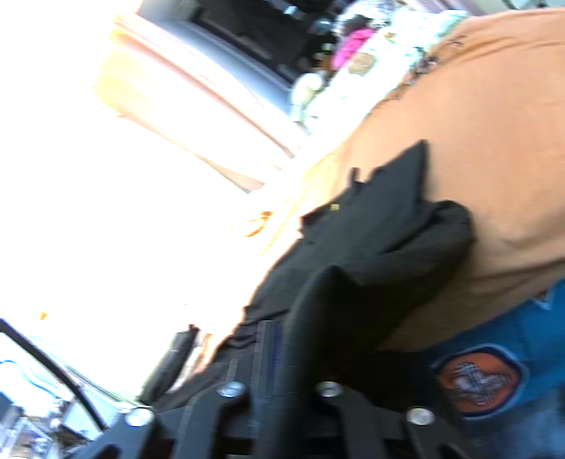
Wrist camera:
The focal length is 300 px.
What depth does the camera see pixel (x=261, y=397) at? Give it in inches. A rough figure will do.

The camera is 3 inches from pixel (x=261, y=397).

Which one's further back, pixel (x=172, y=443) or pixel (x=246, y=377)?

Pixel (x=246, y=377), I'd say.

